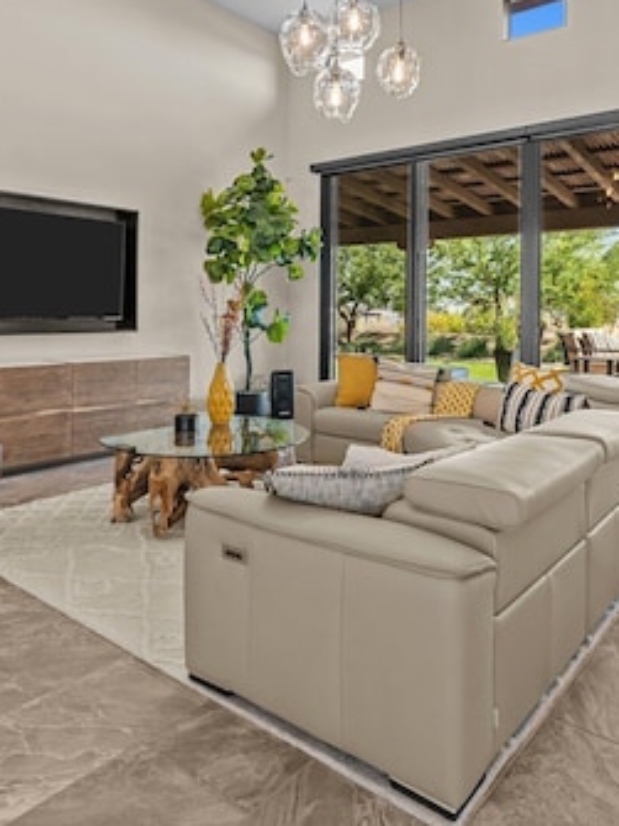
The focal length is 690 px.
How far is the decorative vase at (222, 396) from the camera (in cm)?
412.1
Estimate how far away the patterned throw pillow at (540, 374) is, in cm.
440.2
